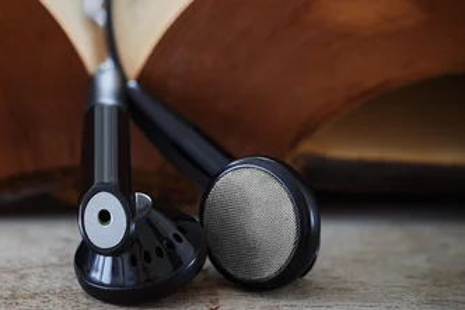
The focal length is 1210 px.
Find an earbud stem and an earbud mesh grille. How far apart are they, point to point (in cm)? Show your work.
Earbud stem: pixel (107, 135), depth ≈ 15.3 cm
Earbud mesh grille: pixel (251, 225), depth ≈ 14.5 cm
Gap in the image plane ≈ 2.0 cm
Depth gap = 15.3 − 14.5 = 0.8 cm
Total distance = √(gap in the image plane² + depth gap²) = √(2.0² + 0.8²) = 2.2 cm
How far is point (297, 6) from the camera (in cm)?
17.4
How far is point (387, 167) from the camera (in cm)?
19.1
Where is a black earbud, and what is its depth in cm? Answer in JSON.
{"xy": [125, 215], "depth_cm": 13.8}
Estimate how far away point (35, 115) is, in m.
0.192
